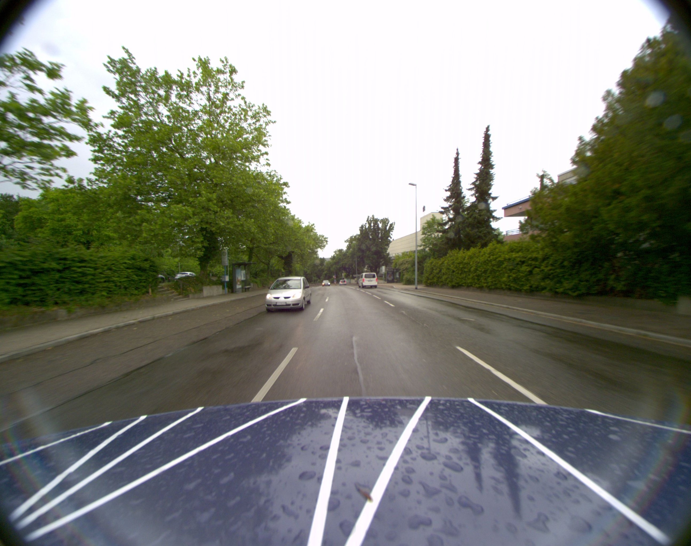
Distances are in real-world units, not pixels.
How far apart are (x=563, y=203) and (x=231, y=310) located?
14213mm

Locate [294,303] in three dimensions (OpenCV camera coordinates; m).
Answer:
(-2.23, 1.20, 10.36)

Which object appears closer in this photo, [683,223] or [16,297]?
[683,223]

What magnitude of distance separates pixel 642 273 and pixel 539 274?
405 cm

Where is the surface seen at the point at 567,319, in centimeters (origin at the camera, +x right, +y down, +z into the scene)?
(727, 143, 800)

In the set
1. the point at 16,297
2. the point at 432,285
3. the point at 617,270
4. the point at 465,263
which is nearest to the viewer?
the point at 16,297

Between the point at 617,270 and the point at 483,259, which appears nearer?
the point at 617,270

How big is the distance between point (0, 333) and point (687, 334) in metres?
17.3

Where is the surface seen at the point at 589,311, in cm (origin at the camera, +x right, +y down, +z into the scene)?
(906, 132, 905)

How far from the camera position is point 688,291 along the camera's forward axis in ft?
22.8

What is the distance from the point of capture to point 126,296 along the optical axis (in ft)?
35.9

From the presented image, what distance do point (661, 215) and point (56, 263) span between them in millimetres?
18048

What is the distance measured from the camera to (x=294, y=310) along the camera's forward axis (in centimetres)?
1038

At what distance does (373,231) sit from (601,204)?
4951 cm

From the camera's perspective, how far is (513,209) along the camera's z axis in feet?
78.6

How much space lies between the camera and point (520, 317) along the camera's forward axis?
8.87 metres

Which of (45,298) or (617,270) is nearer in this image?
(45,298)

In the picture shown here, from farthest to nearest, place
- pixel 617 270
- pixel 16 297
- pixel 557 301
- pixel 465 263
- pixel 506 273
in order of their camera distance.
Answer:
1. pixel 465 263
2. pixel 506 273
3. pixel 557 301
4. pixel 617 270
5. pixel 16 297

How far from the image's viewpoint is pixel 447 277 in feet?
70.8

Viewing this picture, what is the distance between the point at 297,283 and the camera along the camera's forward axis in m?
12.3

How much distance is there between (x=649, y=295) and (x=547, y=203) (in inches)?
176

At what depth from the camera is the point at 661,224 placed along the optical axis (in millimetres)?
6334

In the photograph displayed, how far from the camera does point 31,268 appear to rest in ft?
24.3
